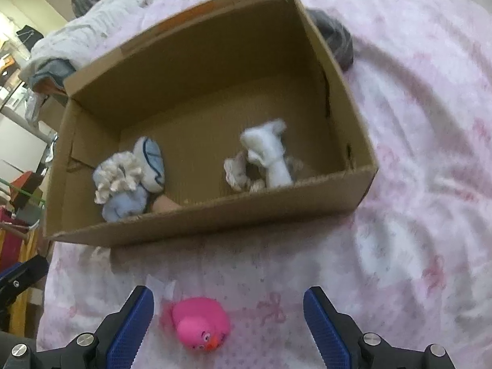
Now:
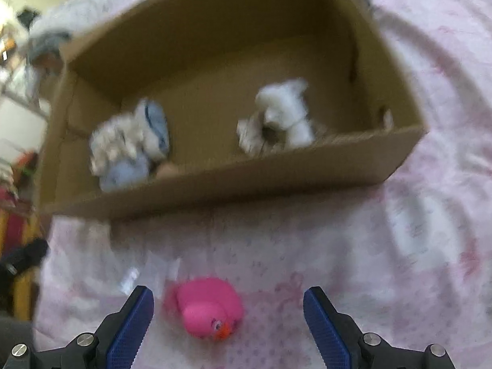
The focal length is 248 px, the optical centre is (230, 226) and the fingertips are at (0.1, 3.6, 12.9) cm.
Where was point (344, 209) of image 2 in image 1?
[317, 236]
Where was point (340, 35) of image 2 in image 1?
[316, 76]
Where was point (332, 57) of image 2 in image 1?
[310, 96]
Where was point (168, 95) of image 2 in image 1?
[164, 130]
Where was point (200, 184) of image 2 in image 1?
[190, 218]
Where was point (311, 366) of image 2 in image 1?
out of view
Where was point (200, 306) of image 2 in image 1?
[192, 321]
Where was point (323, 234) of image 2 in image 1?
[298, 258]
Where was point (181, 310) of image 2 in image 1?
[176, 325]
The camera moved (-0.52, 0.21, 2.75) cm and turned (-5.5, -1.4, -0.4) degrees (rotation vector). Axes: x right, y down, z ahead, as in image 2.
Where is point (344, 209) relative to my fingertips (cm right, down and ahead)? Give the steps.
In image 1: (317, 236)
Lens distortion: too large to triangulate
Depth by eye ≈ 15.1 cm
Right of the camera ≈ 7.6 cm
Down from the camera ≈ -1.1 cm
From the fingertips = (right, down, depth) - fingertips = (7.6, -1.1, 15.1) - (0.1, 3.6, 12.9) = (7.5, -4.7, 2.2) cm
Would closing now pinch that exact spot? no
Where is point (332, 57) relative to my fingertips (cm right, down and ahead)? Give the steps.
In image 1: (310, 96)
Lens distortion: too large to triangulate
Depth by eye ≈ 18.0 cm
Right of the camera ≈ 9.8 cm
Down from the camera ≈ -16.1 cm
From the fingertips = (right, down, depth) - fingertips = (9.8, -16.1, 18.0) - (0.1, 3.6, 12.9) = (9.7, -19.7, 5.1) cm
Would closing now pinch that exact spot? no
